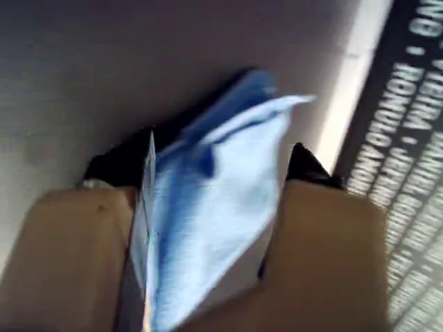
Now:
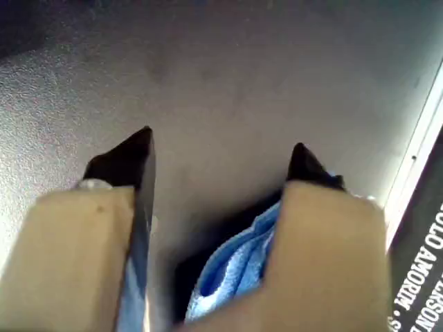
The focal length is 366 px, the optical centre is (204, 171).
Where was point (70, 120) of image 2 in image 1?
out of view
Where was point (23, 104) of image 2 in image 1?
out of view
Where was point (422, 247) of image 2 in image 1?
[367, 147]
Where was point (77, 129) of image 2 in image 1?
out of view
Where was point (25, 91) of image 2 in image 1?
out of view
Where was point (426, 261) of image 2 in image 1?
[370, 159]
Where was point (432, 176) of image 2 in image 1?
[375, 74]
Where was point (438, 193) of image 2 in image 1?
[381, 91]
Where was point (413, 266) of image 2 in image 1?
[359, 165]
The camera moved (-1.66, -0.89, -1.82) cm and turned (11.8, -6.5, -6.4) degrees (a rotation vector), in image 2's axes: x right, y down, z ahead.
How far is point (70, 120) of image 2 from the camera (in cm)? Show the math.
Match in image 1: out of view, so can't triangulate
Depth by eye ≈ 10.4 cm
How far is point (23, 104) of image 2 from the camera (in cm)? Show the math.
Match in image 1: out of view, so can't triangulate
Depth by eye ≈ 9.6 cm
